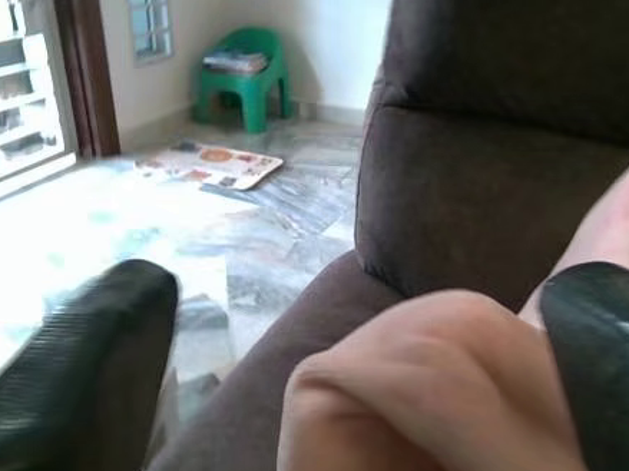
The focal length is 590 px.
When you look at this photo, can you tell me which of the two, the spot at [437, 271] or the spot at [166, 337], is positioned farther away from the camera that took it?
The spot at [437, 271] is deeper.
Does the spot at [562, 165] fall at a range of less than 40 centimetres from the camera? True or false?
False
How far does the camera sit from the spot at [426, 57]?
I'd estimate 56.9 centimetres.
